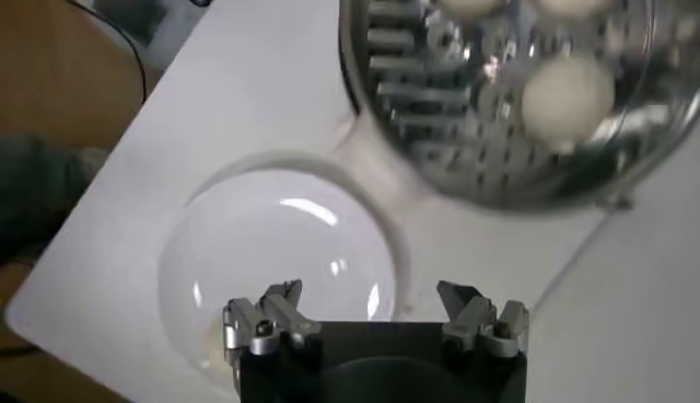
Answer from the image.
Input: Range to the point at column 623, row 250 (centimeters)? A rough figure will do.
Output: about 51 centimeters
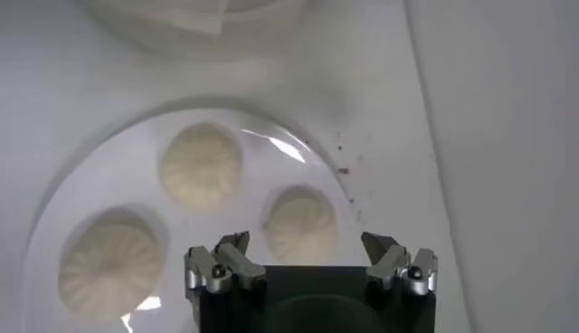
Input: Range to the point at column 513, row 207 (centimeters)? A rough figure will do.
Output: about 34 centimeters
